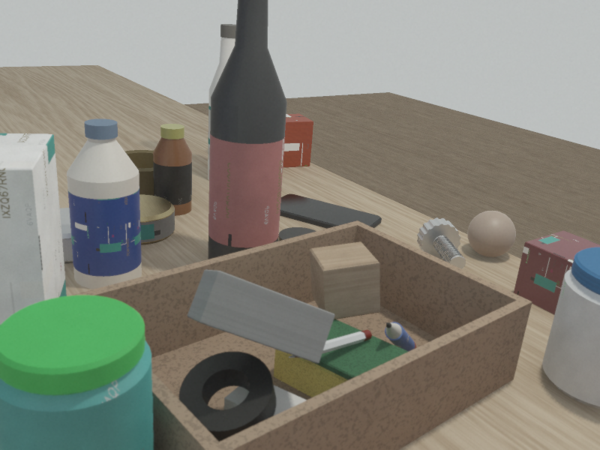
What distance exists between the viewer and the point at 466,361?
457mm

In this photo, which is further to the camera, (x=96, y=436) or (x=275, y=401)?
(x=275, y=401)

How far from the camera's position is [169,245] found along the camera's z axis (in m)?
0.725

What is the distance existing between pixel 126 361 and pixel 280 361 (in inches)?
8.10

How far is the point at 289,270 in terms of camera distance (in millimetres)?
583

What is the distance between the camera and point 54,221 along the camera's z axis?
46.6 cm

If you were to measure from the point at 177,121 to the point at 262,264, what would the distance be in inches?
32.12

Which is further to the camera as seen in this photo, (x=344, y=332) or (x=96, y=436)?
(x=344, y=332)

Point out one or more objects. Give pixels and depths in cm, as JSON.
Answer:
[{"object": "bottle", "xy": [104, 209], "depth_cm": 58.6}, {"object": "block", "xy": [261, 315], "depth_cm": 39.4}]

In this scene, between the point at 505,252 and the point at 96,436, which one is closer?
the point at 96,436

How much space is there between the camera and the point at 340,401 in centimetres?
36.9

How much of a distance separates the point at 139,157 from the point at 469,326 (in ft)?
1.973

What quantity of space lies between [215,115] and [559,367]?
1.253 ft

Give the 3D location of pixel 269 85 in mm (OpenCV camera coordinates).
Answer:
(-29, -134, 592)

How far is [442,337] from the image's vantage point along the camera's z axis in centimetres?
43.7

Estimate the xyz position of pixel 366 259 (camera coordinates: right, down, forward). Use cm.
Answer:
(5.5, 2.8, 50.9)

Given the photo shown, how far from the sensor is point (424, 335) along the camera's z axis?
57.5 centimetres

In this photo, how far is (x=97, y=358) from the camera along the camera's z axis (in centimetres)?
28.7
